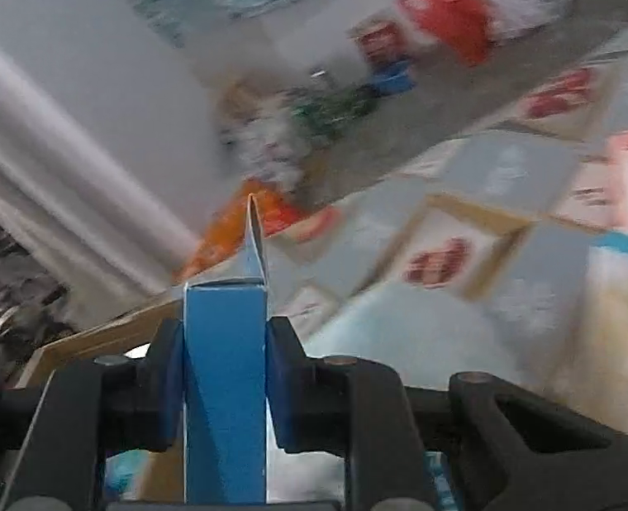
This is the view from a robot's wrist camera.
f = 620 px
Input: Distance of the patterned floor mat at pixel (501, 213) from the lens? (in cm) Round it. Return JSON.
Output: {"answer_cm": 49}
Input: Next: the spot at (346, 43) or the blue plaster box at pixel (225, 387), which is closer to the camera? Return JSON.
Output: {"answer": "blue plaster box at pixel (225, 387)"}
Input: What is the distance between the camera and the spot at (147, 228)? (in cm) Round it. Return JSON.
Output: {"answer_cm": 176}
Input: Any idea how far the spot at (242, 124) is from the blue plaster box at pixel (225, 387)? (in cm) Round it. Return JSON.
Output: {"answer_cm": 187}
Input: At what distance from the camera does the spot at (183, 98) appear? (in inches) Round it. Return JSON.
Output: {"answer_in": 74}
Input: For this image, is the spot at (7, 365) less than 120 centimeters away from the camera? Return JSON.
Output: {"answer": false}
